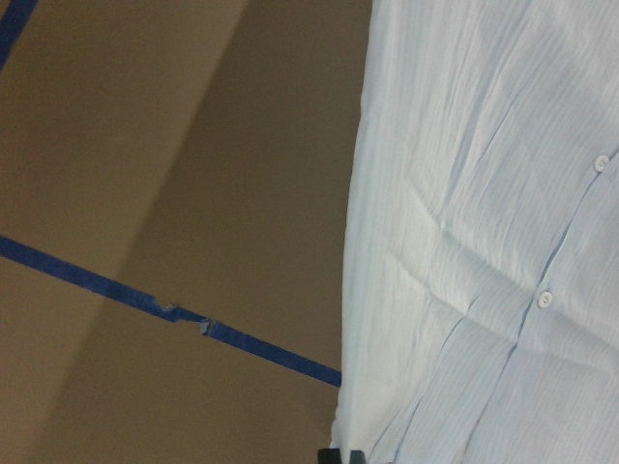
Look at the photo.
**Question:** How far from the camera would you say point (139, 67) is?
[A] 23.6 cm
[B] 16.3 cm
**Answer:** [A]

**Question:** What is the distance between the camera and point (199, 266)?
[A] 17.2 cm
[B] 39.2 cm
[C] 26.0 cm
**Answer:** [C]

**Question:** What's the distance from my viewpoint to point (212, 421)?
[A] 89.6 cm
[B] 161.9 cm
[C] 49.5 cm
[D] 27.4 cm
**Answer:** [D]

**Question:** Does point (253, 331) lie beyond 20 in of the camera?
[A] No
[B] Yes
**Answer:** [A]

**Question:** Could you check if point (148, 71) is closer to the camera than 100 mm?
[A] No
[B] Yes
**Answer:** [A]

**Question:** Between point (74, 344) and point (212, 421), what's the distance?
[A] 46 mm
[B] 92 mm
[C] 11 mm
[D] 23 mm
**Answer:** [B]

